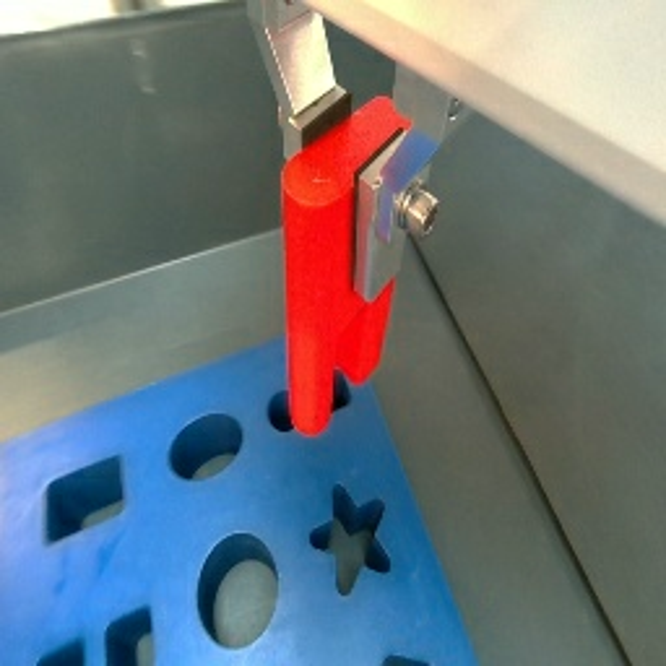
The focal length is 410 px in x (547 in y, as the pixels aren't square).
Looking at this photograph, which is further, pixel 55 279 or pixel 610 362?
pixel 55 279

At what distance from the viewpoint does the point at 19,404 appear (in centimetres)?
31.0

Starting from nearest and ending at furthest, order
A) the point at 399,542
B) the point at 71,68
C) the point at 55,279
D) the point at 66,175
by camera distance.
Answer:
the point at 399,542 < the point at 71,68 < the point at 66,175 < the point at 55,279

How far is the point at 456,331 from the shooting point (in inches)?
14.20

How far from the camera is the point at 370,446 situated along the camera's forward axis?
25.6 centimetres

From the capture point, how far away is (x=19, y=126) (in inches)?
11.43

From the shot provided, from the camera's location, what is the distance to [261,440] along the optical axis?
25.4cm

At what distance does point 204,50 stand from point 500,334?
28.8 centimetres

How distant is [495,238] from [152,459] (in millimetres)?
293

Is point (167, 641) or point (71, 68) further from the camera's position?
point (71, 68)

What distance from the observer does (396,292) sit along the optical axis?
37.7cm

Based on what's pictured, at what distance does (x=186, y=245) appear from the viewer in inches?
14.95

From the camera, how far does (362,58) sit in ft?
1.153

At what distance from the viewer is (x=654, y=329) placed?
10.22 inches

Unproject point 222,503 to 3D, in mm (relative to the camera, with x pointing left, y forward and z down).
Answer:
(60, 235, 74)

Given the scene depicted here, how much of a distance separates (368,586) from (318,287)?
0.486 feet

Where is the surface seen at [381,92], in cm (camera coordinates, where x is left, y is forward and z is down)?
(-5.1, 37.1, -16.6)

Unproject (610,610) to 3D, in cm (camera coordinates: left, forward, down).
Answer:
(-18.1, 25.6, 13.2)

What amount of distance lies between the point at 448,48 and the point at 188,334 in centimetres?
30.9

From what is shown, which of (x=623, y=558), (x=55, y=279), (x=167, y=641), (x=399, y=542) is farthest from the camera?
(x=55, y=279)

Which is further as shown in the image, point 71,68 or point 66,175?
point 66,175

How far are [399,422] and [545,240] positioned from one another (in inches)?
6.13

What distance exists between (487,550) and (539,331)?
0.128 metres
